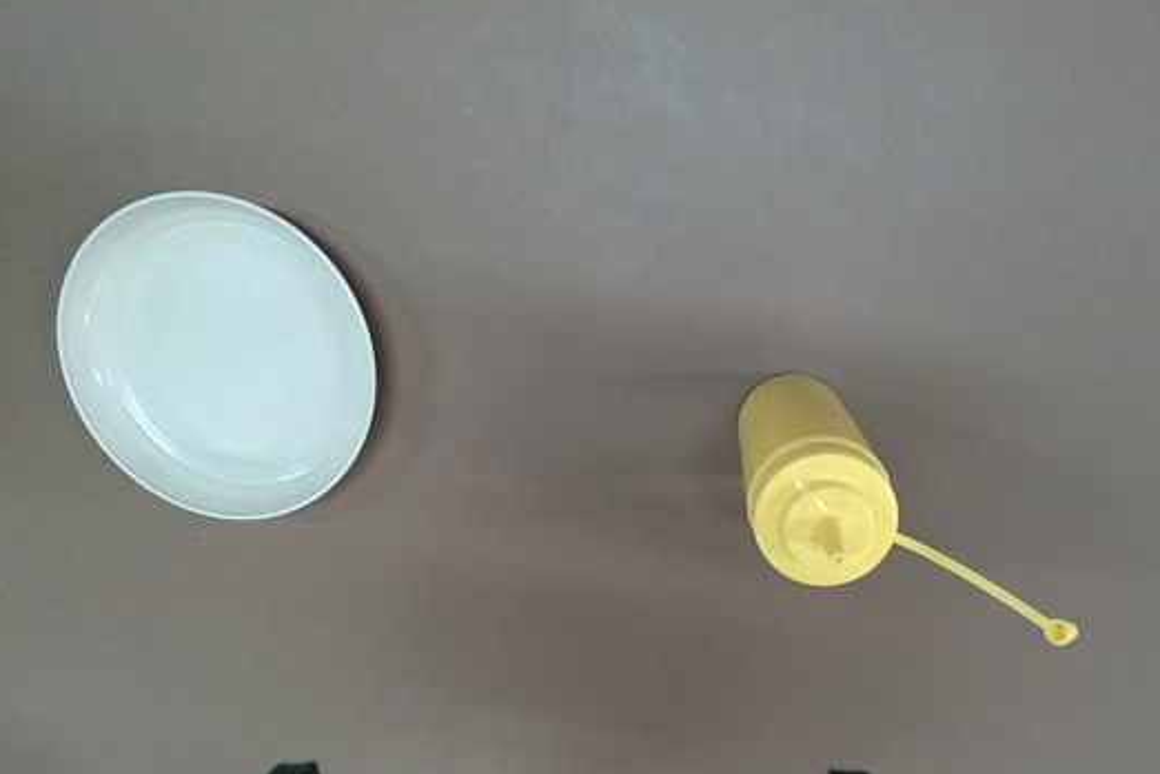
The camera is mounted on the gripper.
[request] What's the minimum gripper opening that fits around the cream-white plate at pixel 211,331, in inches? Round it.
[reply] 8
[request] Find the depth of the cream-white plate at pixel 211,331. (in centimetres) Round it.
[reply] 53
